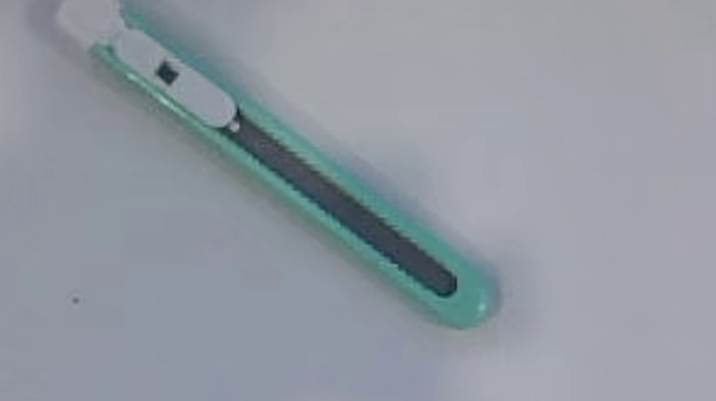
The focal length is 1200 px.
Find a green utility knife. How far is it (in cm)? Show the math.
Location: (404, 253)
Endpoints: (259, 180), (295, 131)
Span in the image = sqrt((295 - 259)**2 + (180 - 131)**2) = 61 px
Real span ~ 1.5 cm
Distance from the camera = focal length * real span / span in the image = 1200 * 1.5 / 61 = 29.5 cm
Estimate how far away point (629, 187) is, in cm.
30.1
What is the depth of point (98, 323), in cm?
29.6
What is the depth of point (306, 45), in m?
0.305
